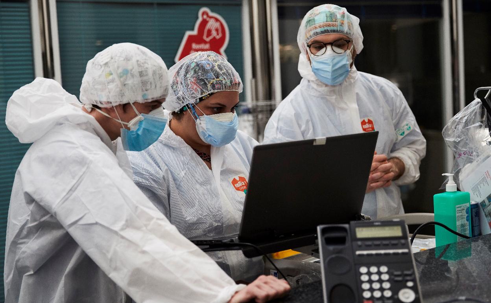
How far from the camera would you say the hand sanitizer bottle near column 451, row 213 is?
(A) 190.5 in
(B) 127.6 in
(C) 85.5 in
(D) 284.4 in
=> C
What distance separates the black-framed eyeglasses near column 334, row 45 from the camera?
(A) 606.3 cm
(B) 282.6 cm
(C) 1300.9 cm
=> B
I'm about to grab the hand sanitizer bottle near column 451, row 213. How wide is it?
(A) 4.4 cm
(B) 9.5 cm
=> B
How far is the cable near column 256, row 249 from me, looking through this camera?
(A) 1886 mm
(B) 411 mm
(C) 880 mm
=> A
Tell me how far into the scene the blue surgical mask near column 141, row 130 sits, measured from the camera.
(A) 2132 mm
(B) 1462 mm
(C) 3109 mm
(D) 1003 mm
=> A
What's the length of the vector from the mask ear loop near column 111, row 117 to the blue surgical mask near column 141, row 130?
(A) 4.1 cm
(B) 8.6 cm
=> B
